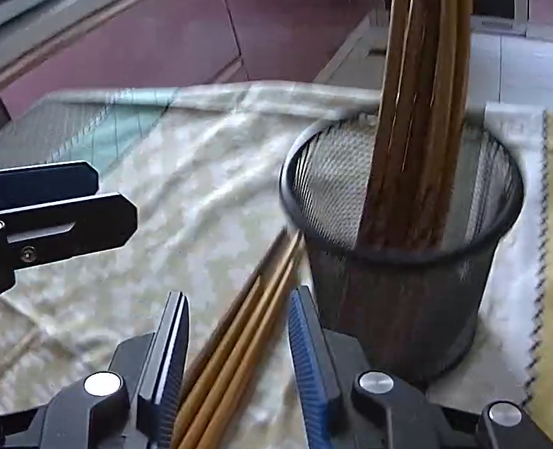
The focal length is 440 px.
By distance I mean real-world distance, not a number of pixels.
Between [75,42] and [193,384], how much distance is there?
0.76m

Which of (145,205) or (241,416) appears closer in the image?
(241,416)

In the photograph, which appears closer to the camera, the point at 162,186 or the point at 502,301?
the point at 502,301

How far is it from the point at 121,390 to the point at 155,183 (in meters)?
0.28

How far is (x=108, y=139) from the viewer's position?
0.41 m

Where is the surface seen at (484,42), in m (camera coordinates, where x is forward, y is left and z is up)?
(1.952, -1.121, 0.932)

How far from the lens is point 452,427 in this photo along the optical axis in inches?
2.89

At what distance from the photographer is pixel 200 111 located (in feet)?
1.31

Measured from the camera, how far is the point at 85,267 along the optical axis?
0.930ft

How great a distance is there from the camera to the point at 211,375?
20.8 cm

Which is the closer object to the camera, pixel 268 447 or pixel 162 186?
pixel 268 447

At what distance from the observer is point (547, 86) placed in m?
1.58

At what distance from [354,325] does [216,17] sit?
113.2cm

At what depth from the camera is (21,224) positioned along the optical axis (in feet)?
0.38

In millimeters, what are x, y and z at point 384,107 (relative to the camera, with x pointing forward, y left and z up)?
(171, -45, 47)

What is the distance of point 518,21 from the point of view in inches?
74.37

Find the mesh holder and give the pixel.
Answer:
(403,260)

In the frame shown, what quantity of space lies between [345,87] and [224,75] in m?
0.83
